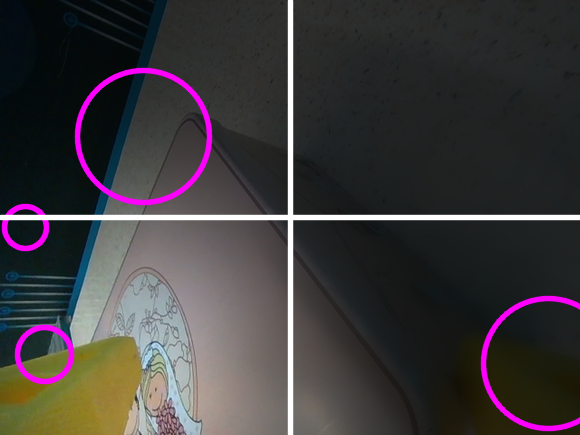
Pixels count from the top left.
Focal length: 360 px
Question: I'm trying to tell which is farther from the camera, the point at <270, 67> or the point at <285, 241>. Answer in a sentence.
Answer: Depth comparison of the point at <270, 67> and the point at <285, 241>: the farther is the point at <270, 67>.

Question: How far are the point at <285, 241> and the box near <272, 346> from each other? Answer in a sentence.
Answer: As the crow flies, the point at <285, 241> to the box near <272, 346> is 3.3 centimetres.

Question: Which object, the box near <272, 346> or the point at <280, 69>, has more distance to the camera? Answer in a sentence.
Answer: When the box near <272, 346> and the point at <280, 69> are compared by camera distance, the farther is the point at <280, 69>.

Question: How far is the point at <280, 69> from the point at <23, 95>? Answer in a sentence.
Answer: The Euclidean distance from the point at <280, 69> to the point at <23, 95> measures 44.3 centimetres.

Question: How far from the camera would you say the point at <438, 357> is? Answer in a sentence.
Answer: The range from the camera to the point at <438, 357> is 9.7 centimetres.

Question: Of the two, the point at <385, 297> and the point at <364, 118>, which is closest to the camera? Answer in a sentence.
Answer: Between the point at <364, 118> and the point at <385, 297>, the nearer to the camera turns out to be the point at <385, 297>.

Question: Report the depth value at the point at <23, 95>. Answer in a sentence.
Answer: Relative to the camera, the point at <23, 95> sits at a depth of 50.0 centimetres.

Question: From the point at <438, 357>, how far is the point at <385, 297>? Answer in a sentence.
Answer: The point at <438, 357> and the point at <385, 297> sit about 2.3 centimetres from each other.

